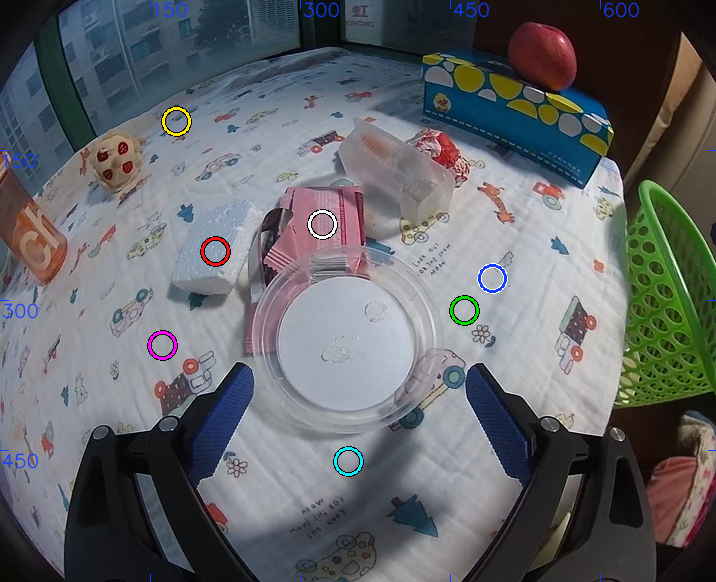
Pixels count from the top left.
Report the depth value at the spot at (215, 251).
Close to 15.1 cm.
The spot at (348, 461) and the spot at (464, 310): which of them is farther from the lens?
Probably the spot at (464, 310).
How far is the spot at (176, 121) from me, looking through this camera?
Roughly 34.3 cm.
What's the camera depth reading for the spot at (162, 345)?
15.1 cm, roughly.
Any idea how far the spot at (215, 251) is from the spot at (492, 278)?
~17.9 cm
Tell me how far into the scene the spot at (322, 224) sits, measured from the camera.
Around 17.3 cm.
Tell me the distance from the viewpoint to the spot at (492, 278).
The camera is 17.1 cm from the spot at (492, 278).
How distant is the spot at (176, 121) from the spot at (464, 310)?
~53.5 cm
